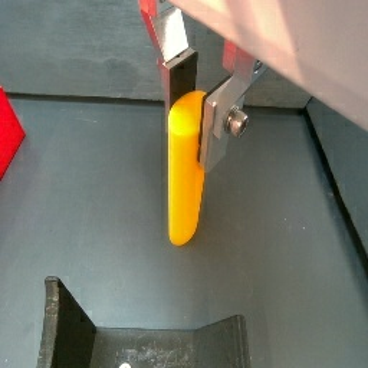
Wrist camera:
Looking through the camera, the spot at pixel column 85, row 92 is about 295 millimetres away.
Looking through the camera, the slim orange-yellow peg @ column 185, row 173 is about 143 millimetres away.
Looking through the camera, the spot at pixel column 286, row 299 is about 180 millimetres away.
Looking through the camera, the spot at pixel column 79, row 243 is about 200 millimetres away.
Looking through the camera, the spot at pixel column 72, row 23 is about 281 millimetres away.
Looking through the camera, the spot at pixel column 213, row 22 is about 76 millimetres away.
